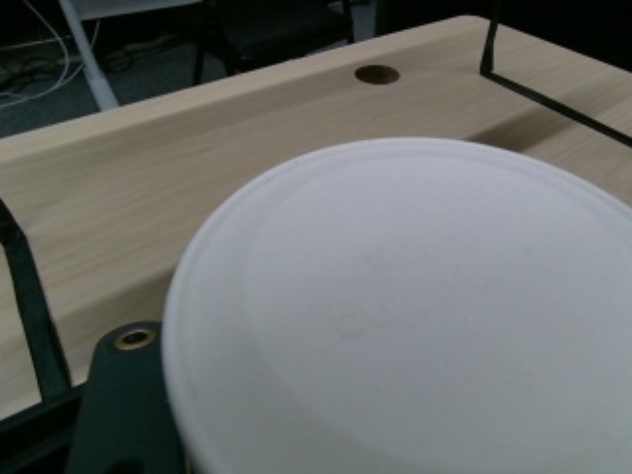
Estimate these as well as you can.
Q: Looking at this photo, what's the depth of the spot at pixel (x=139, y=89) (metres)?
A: 1.810 metres
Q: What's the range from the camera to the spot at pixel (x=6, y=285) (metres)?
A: 0.271 metres
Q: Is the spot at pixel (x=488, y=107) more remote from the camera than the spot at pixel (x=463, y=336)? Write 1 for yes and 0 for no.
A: 1
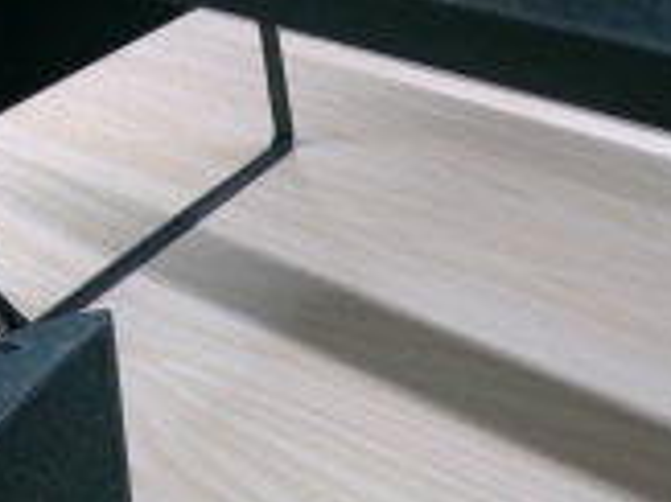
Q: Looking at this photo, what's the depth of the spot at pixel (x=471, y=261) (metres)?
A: 0.445 metres
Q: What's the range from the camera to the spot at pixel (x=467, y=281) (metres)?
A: 0.432 metres
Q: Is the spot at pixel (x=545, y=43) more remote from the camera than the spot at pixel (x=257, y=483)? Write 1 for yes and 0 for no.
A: 0
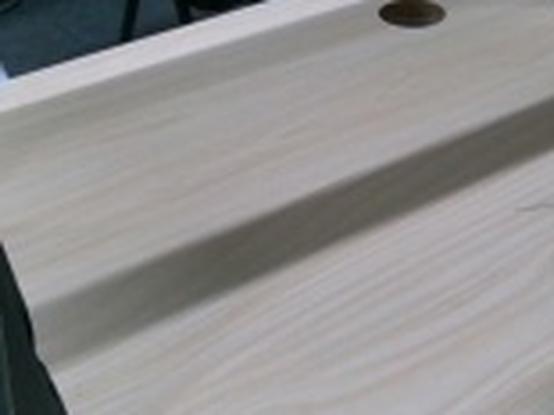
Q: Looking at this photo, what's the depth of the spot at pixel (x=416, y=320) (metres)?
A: 0.343 metres
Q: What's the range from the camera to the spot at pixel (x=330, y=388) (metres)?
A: 0.316 metres
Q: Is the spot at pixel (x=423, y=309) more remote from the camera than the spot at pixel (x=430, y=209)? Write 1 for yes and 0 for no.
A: 0
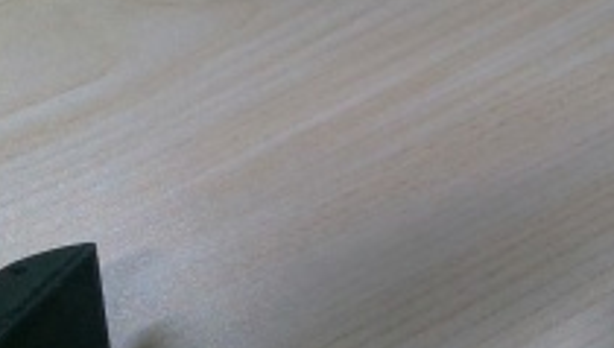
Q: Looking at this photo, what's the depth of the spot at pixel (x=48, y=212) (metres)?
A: 0.115 metres
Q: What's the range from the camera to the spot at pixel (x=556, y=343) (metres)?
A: 0.097 metres
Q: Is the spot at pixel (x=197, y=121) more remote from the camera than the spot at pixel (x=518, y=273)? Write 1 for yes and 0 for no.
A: 1
